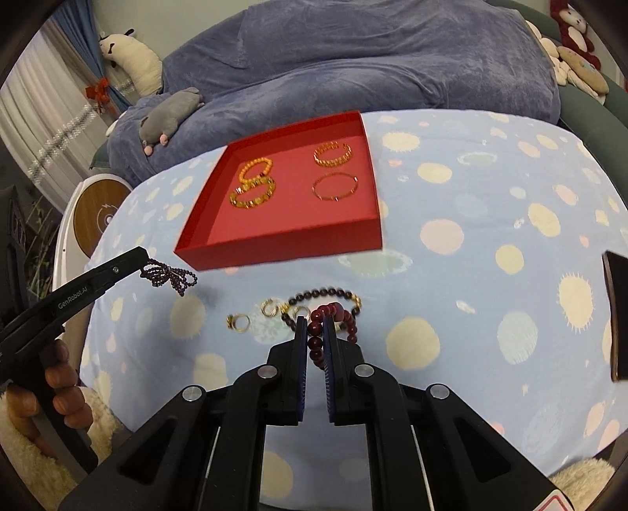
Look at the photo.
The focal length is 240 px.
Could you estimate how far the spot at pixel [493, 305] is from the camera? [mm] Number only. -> 174
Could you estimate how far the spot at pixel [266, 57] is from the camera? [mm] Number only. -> 897
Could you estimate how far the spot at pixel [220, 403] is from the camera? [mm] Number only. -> 64
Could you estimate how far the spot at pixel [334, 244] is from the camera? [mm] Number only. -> 233
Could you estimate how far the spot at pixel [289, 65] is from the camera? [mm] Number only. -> 904
